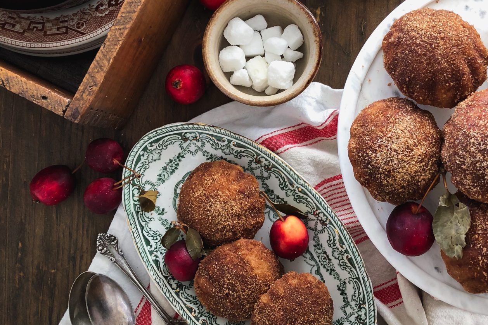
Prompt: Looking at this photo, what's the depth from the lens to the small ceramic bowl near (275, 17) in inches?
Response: 22.3

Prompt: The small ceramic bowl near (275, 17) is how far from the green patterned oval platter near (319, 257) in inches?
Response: 7.2

